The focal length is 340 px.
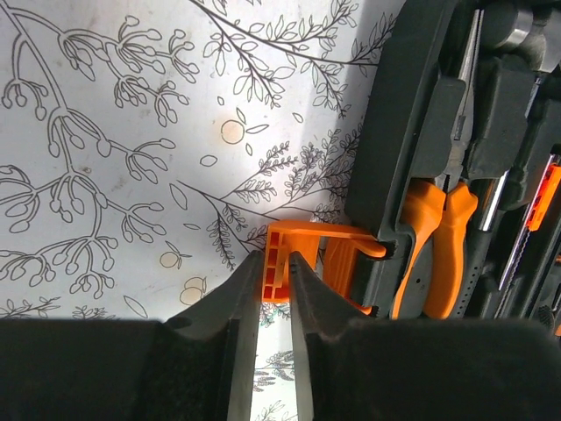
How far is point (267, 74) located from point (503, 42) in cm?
9.3

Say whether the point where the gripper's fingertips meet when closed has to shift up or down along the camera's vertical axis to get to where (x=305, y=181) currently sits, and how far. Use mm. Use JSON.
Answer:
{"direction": "up", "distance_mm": 33}

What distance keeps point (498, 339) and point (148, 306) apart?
0.419ft

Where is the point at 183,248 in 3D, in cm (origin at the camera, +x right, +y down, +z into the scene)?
(-3.8, 1.3, 13.2)

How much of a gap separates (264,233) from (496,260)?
0.485ft

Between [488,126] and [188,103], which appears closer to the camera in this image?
[188,103]

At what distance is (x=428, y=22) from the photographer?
11.2 cm

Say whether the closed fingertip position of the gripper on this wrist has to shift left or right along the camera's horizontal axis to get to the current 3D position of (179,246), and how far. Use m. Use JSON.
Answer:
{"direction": "left", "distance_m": 0.036}

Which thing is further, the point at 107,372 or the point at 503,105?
the point at 503,105

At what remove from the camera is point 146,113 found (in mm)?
110

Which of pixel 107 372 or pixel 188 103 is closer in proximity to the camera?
pixel 107 372

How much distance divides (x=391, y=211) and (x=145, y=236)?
0.302 ft

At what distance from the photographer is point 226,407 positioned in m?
0.065

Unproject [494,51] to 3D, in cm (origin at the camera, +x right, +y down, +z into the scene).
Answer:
(8.5, -6.6, 13.5)

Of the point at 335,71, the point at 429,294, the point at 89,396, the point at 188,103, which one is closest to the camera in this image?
the point at 89,396

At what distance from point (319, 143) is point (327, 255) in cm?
5.0

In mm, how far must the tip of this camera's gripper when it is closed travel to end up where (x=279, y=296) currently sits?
18

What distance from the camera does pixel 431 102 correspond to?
0.118 metres

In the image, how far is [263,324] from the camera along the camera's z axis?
0.543 ft

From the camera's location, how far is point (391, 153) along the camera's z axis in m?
0.125

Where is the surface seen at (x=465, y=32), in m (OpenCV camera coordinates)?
(0.066, -0.066, 0.122)

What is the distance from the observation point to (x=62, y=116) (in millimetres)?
100

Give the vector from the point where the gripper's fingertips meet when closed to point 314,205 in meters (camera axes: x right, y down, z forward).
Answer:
(0.018, -0.023, 0.004)

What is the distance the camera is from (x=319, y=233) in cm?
13.7

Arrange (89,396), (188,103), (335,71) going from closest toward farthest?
(89,396) → (188,103) → (335,71)

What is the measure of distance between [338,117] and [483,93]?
5.9 cm

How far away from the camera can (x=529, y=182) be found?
0.172 m
